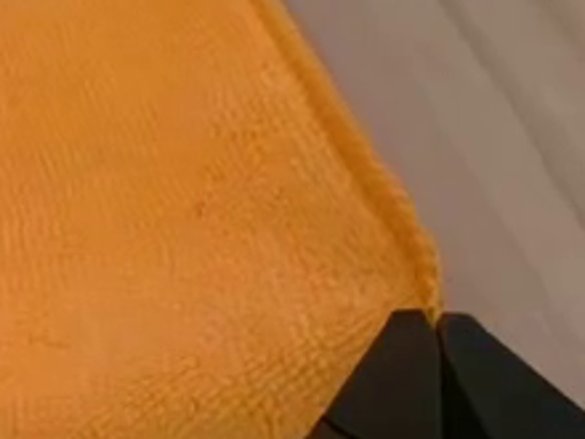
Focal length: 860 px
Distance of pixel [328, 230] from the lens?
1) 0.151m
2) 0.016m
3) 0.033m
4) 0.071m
1) 0.151m

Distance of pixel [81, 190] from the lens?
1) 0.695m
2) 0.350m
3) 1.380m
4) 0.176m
4) 0.176m

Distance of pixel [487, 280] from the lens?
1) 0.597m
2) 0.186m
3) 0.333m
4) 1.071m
2) 0.186m

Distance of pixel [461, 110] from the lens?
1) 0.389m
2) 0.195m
2) 0.195m

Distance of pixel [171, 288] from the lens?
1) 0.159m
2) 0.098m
1) 0.159m

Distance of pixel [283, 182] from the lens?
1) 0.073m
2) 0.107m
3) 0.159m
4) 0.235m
3) 0.159m

